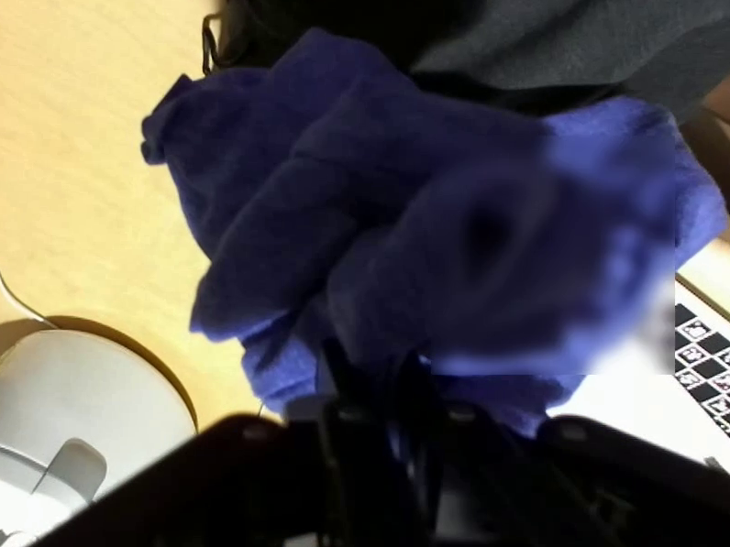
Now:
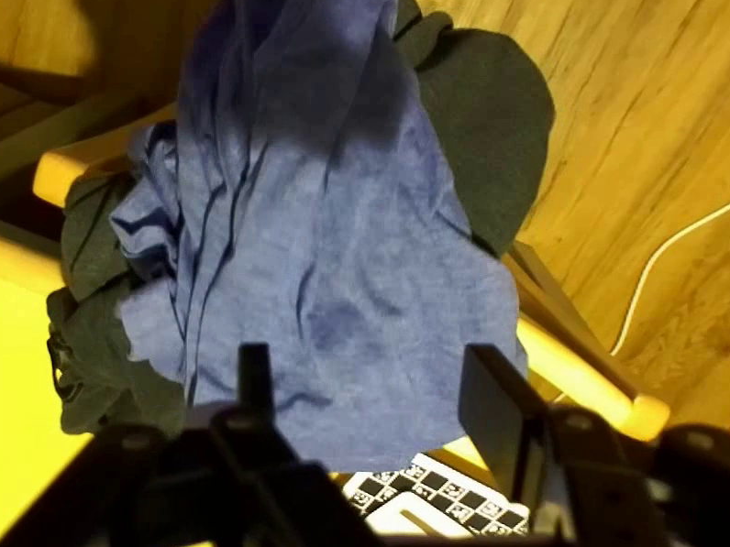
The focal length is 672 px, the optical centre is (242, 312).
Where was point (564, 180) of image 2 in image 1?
out of view
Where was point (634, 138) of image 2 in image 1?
out of view
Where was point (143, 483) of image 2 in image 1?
on the gripper
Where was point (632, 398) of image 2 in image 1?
out of view
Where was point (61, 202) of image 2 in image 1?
out of view
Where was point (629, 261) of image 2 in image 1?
out of view
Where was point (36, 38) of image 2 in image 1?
out of view
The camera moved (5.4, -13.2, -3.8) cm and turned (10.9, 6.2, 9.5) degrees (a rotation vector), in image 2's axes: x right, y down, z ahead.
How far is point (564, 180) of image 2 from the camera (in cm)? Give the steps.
Match in image 1: out of view, so can't triangulate
Depth by eye: about 126.9 cm
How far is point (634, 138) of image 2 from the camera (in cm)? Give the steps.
Match in image 1: out of view, so can't triangulate
Depth by eye: about 120.8 cm
